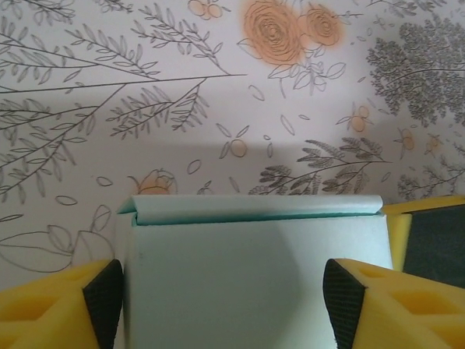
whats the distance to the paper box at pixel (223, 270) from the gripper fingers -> 0.3 cm
